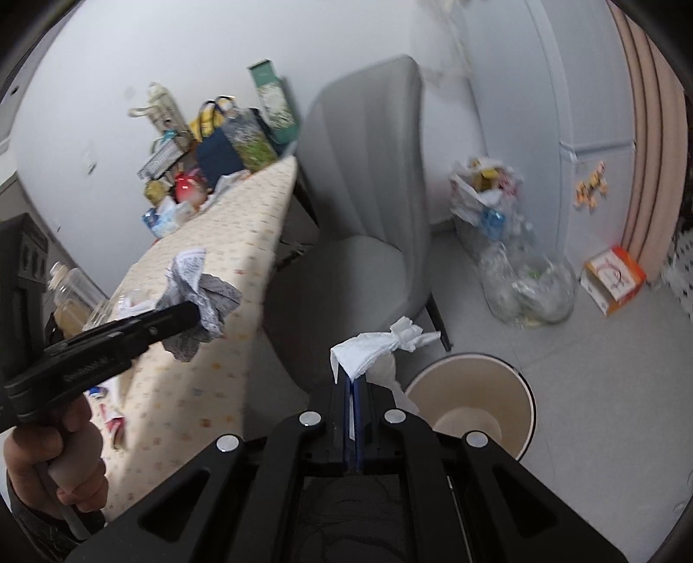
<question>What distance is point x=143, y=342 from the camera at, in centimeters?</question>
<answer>11.7 cm</answer>
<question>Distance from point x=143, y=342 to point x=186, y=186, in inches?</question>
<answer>31.3 in</answer>
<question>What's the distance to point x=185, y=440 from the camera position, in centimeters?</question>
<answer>16.0 cm</answer>
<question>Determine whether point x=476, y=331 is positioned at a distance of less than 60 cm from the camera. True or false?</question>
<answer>false</answer>
